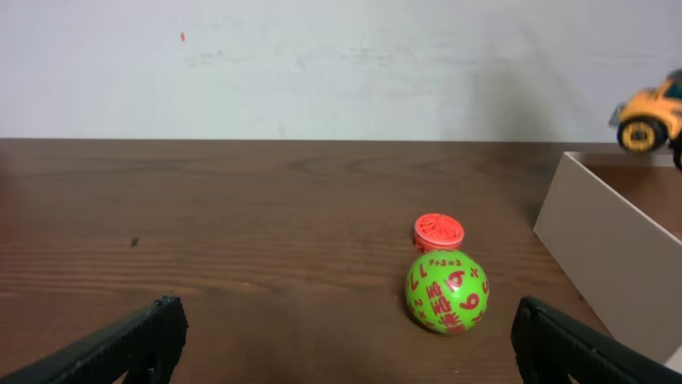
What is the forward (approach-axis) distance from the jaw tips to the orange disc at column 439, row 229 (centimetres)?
24
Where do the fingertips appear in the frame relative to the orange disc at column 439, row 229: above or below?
below
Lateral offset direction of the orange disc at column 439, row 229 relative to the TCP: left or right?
right
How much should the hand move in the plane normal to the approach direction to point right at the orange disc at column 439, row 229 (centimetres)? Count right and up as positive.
10, -12
